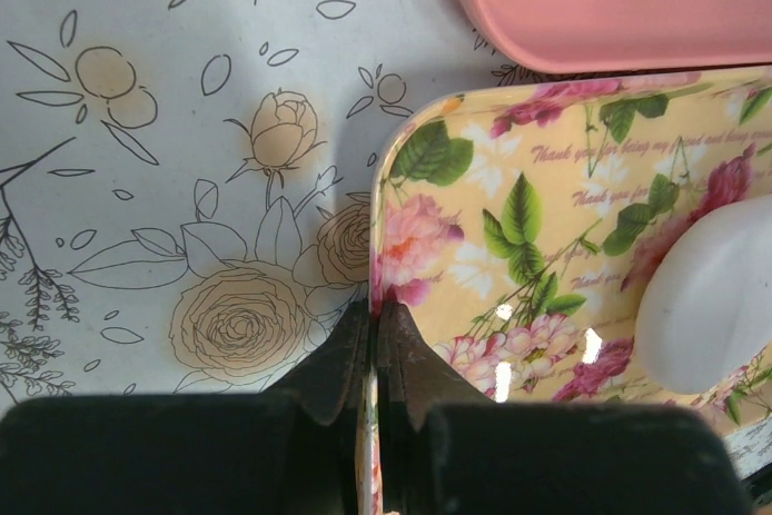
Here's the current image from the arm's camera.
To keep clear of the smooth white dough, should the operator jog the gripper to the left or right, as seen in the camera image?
left
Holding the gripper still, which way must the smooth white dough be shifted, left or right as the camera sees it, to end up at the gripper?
left
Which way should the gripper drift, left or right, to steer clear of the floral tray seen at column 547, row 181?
left
